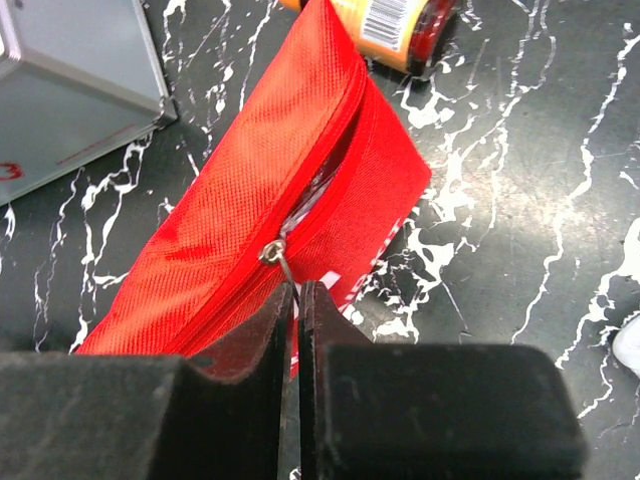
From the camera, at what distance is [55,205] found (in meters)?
0.315

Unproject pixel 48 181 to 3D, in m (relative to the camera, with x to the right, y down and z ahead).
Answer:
(-0.214, -0.046, 0.309)

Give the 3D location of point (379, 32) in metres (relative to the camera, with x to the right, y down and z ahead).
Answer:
(0.030, -0.105, 0.199)

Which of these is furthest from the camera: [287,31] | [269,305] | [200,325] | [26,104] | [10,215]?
[10,215]

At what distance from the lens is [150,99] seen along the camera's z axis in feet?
0.833

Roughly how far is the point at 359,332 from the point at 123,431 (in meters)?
0.066

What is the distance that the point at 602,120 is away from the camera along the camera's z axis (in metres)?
0.206

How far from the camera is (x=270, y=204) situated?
12.8cm

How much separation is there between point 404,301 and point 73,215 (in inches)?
10.32

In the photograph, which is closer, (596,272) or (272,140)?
(272,140)

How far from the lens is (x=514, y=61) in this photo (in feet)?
0.711

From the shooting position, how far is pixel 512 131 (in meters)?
0.219

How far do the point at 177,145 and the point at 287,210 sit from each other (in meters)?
0.182

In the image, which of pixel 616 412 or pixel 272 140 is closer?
pixel 272 140

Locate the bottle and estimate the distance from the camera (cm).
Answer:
(400, 24), 19.3 cm

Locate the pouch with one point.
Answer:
(249, 190)

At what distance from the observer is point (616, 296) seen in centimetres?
20.8

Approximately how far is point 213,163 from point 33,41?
126 millimetres

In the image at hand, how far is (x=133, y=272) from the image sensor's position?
0.456ft
